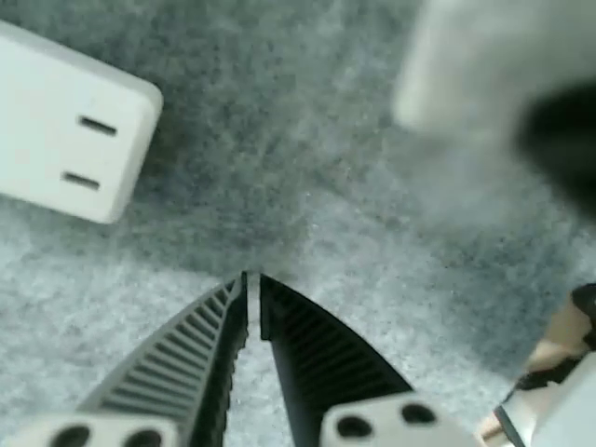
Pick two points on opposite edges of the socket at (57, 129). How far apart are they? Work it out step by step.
Actual size ~ 3.2 cm
Edges: (32, 202), (84, 55)
Apparent size = sqrt((84 - 32)**2 + (202 - 55)**2) = 156 px
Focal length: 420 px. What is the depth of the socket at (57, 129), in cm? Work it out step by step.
Depth = focal length * actual size / apparent size = 420 * 3.2 / 156 = 8.6 cm
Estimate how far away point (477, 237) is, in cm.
12.9
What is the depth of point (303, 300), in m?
0.110
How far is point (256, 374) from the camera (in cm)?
14.0
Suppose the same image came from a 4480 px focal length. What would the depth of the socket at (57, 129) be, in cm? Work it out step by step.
Depth = focal length * actual size / apparent size = 4480 * 3.2 / 156 = 91.9 cm
